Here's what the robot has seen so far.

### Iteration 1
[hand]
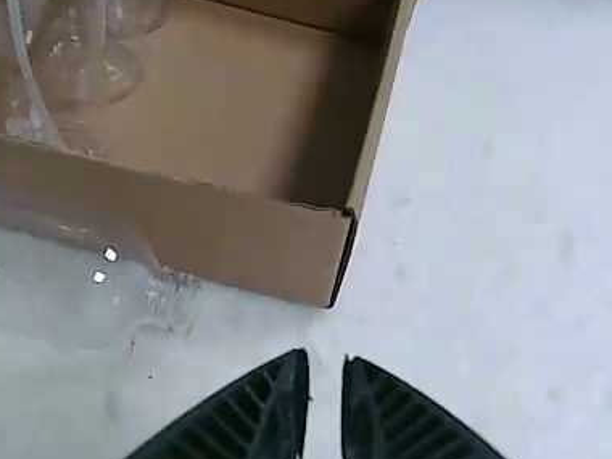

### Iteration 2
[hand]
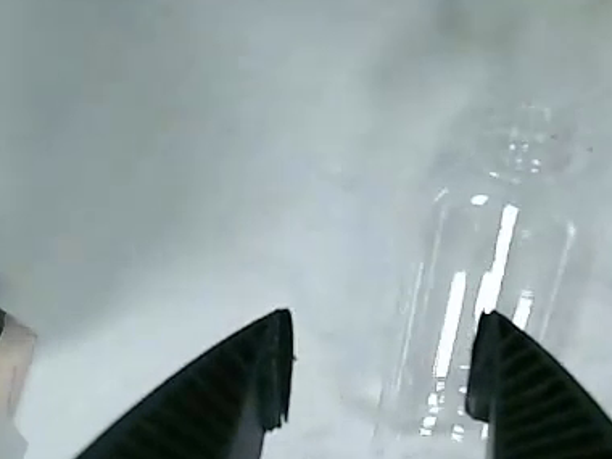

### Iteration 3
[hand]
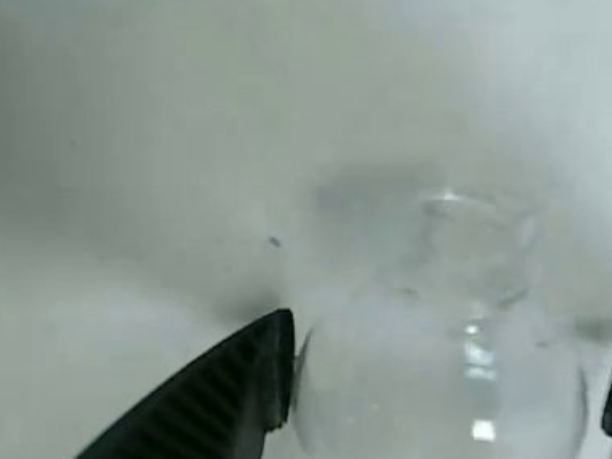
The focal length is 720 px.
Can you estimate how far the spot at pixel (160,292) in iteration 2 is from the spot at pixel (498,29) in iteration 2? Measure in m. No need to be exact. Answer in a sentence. In the real scene, the spot at pixel (498,29) in iteration 2 and the spot at pixel (160,292) in iteration 2 are separated by 0.11 meters, point to point.
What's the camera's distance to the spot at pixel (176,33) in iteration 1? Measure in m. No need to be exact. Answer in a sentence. The scene depth at the spot at pixel (176,33) in iteration 1 is 0.31 meters.
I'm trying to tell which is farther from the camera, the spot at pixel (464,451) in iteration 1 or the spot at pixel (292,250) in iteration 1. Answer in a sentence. Ranking the spot at pixel (464,451) in iteration 1 and the spot at pixel (292,250) in iteration 1 by depth, the farther comes out as the spot at pixel (292,250) in iteration 1.
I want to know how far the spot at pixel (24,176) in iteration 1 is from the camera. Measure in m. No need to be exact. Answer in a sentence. The scene depth at the spot at pixel (24,176) in iteration 1 is 0.23 meters.
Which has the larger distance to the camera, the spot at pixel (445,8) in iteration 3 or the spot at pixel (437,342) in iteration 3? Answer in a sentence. Of the spot at pixel (445,8) in iteration 3 and the spot at pixel (437,342) in iteration 3, the one farther from the camera is the spot at pixel (437,342) in iteration 3.
